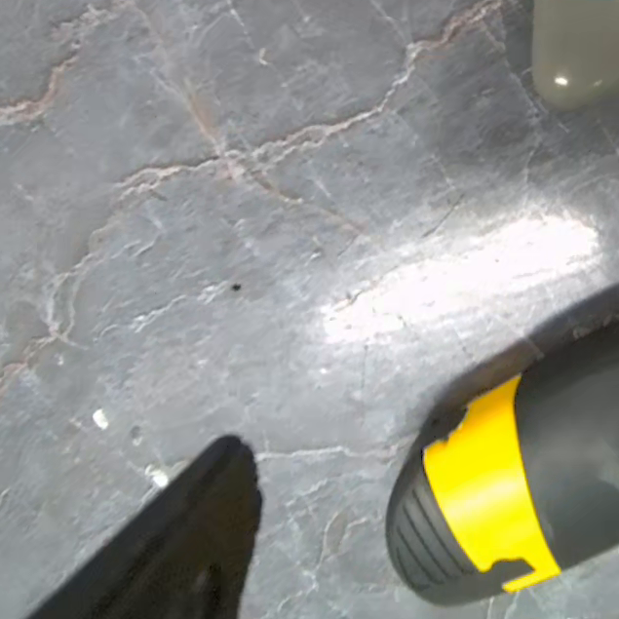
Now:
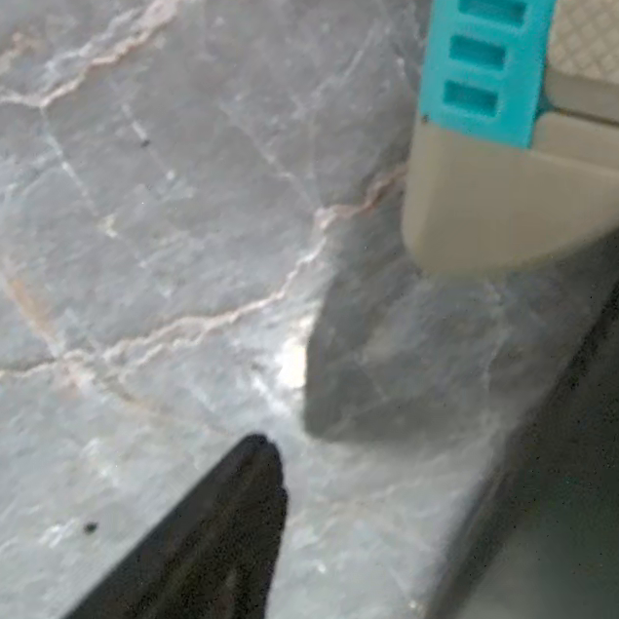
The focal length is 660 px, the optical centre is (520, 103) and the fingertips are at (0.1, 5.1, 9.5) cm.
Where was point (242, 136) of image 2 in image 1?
out of view
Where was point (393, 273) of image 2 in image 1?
[462, 92]
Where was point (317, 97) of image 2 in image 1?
out of view
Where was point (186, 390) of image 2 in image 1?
[310, 181]
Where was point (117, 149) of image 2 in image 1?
out of view
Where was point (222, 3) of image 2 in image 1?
out of view
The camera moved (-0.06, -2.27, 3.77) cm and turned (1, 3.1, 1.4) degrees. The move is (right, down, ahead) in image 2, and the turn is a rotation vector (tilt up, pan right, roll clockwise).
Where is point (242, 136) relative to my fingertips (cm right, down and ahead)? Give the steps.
Match in image 1: out of view, so can't triangulate
Depth by eye ≈ 9.4 cm
Right of the camera = (x − centre x) × depth / focal length = (242 − 520) × 9.4 / 660 = -4.0 cm
Down from the camera = (y − centre y) × depth / focal length = (136 − 103) × 9.4 / 660 = 0.5 cm
Offset = (right, down, depth) − fingertips = (-4.0, 0.5, 9.4) − (0.1, 5.1, 9.5) = (-4.1, -4.6, -0.1) cm
Between the fingers? no
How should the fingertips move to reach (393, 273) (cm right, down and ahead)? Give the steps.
Match in image 1: (462, 92)
Lens distortion: small
Corrected for the turn = (462, 92) rotated by (-1, -3.1, -1.4) degrees = (426, 105)
Parallax in y = 105 − 273 = -168 px
Pixels from centre = 105 − 103 = 2 px
Depth = (focal length × move down − pixels from centre × move ahead) / parallax = (660 × (-2.27) − 2 × 3.77) / (-168) = (-1498.2 − 7.54) / (-168) = -1505.74 / (-168) = 9.0 cm
Right of the camera = (x − centre x) × depth / focal length = (393 − 520) × 9.0 / 660 = -1.7 cm
Down from the camera = (y − centre y) × depth / focal length = (273 − 103) × 9.0 / 660 = 2.3 cm
Offset = (right, down, depth) − fingertips = (-1.7, 2.3, 9.0) − (0.1, 5.1, 9.5) = (-1.8, -2.8, -0.5) cm
Between the fingers? no
